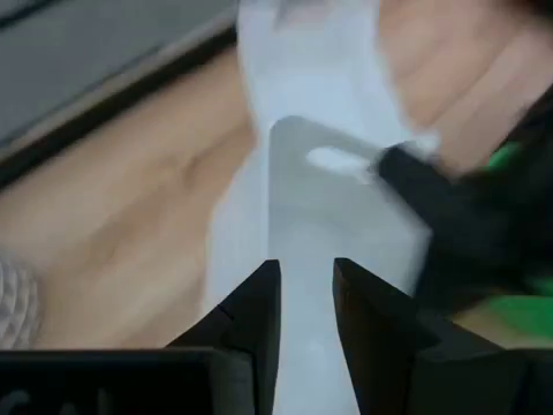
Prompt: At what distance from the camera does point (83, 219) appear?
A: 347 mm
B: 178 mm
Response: A

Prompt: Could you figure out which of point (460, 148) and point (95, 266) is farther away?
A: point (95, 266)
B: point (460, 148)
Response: B

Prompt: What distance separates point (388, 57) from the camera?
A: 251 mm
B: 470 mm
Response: B

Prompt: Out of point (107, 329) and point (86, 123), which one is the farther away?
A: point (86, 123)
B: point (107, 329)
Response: A

